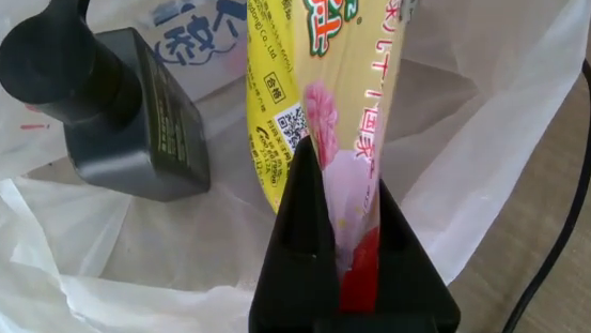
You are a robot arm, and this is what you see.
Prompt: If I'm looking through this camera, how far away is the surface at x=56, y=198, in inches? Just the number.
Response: 8.5

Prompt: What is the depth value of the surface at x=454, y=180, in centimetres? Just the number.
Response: 23.6

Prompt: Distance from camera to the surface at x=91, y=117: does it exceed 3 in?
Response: yep

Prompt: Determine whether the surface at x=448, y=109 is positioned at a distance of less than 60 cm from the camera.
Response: yep

